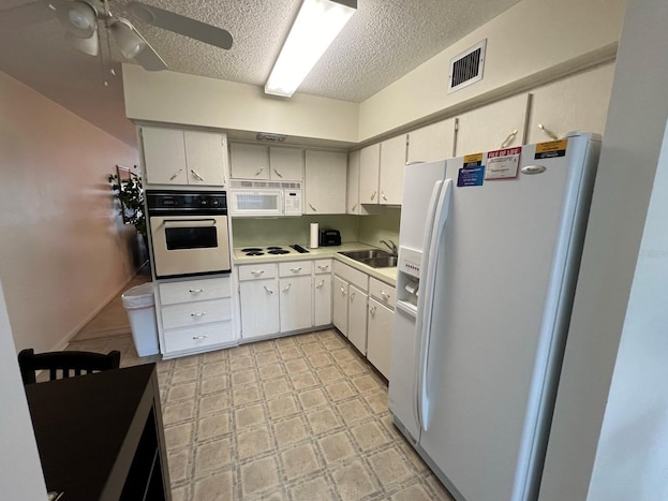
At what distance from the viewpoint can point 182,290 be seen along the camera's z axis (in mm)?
2634

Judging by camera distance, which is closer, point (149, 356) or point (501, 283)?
point (501, 283)

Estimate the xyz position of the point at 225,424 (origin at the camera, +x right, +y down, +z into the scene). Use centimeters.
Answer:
(-74, 118, 194)

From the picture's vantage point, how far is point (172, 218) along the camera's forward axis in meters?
2.48

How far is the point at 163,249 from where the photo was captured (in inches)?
97.6

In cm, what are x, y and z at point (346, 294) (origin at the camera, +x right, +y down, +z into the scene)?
(13, 44, 284)

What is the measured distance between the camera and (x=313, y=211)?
3.29m

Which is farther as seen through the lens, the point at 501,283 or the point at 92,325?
the point at 92,325

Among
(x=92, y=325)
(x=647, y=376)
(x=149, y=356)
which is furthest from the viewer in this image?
(x=92, y=325)

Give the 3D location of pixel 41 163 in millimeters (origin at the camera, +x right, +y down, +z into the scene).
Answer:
(-2785, -825, 2757)

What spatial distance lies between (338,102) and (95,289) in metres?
3.87

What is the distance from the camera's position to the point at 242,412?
6.71 ft

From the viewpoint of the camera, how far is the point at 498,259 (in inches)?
44.5

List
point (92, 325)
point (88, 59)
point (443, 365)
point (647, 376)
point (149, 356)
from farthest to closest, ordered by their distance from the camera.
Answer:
1. point (92, 325)
2. point (149, 356)
3. point (88, 59)
4. point (443, 365)
5. point (647, 376)

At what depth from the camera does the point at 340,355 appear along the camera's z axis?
278cm

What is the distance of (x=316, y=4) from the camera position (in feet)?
4.61

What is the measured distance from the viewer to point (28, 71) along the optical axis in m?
2.26

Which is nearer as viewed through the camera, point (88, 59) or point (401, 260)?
point (401, 260)

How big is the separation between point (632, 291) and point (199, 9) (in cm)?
225

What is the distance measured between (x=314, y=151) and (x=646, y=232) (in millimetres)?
2871

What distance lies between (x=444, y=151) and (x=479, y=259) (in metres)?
1.11

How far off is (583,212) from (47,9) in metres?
2.62

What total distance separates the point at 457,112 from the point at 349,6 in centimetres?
98
